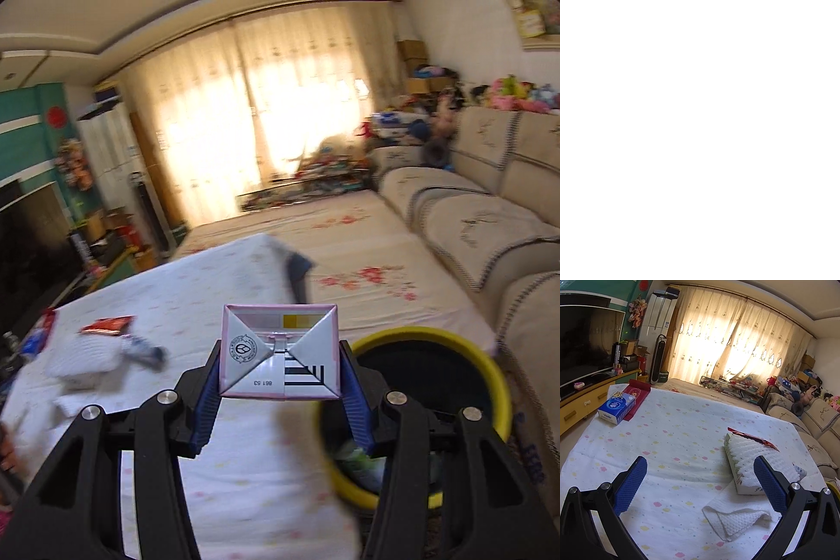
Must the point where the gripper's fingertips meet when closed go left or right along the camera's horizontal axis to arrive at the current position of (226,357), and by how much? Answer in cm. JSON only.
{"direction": "left", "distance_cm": 2.2}

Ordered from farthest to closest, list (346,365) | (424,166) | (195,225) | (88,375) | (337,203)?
(195,225), (337,203), (424,166), (88,375), (346,365)

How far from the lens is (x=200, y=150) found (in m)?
2.529

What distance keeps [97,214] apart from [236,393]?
2430 millimetres

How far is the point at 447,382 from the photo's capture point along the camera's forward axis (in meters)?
0.289

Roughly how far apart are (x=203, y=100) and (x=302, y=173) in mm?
1343

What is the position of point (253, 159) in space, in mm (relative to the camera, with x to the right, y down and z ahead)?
(-281, -1285, 2598)

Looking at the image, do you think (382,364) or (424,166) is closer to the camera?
(382,364)

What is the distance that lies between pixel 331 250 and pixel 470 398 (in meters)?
1.314

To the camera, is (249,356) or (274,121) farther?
(274,121)

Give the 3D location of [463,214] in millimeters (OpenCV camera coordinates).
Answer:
(798, -291, 932)

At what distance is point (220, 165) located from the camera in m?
2.625

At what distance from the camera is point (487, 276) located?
2.341ft

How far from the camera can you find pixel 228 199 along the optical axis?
2824mm

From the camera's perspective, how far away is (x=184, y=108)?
2.262 m

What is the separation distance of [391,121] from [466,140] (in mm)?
665

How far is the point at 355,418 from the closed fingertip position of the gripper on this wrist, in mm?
55

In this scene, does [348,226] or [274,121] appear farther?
[274,121]

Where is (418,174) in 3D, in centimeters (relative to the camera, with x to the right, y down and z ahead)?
(88.1, -67.3, 143.0)

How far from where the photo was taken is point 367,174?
2.311 m

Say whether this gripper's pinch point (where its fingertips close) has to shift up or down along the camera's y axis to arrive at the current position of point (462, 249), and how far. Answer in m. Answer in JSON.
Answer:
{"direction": "up", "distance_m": 0.160}

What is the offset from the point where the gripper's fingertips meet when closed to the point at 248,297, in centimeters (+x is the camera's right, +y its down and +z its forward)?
(-4.7, -1.3, 25.0)

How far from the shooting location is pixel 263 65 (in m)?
2.022

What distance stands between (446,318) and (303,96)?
2.433 meters

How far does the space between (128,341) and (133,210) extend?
247.9 centimetres

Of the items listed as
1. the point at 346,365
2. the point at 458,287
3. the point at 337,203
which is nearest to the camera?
the point at 346,365

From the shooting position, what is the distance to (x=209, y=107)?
7.460 feet
